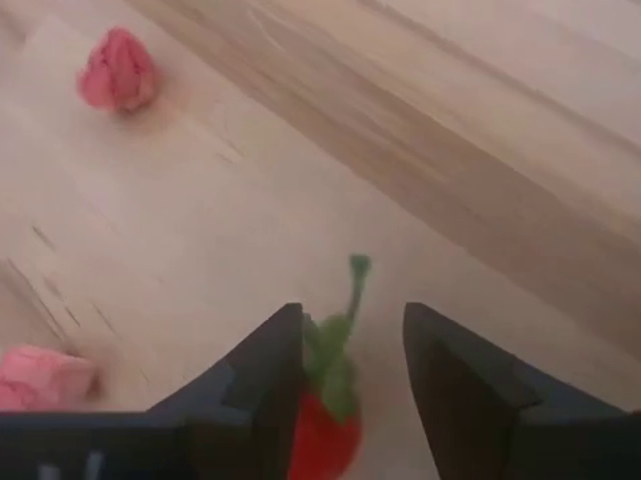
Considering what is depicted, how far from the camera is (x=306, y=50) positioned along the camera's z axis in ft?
0.495

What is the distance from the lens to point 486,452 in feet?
0.218

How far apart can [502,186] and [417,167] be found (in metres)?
0.025

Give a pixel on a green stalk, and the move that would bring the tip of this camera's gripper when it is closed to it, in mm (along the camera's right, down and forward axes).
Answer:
[333, 358], offset (-6, 16, 19)

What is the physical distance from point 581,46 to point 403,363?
108mm

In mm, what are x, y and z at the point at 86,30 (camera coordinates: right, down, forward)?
(-98, -88, 180)

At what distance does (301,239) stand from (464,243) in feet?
0.163

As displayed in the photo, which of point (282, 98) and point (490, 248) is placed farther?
point (282, 98)

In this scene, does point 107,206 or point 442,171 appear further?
point 107,206

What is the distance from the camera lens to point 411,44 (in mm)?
141

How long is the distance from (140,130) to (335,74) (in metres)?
0.076

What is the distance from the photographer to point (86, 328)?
15.3cm

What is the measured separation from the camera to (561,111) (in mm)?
126

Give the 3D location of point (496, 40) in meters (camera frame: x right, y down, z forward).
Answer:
(0.055, -0.062, 0.135)

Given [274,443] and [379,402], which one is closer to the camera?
[274,443]

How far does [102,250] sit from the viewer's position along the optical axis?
157 mm

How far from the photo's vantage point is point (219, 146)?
153 mm

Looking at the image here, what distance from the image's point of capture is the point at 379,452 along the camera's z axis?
0.122 metres
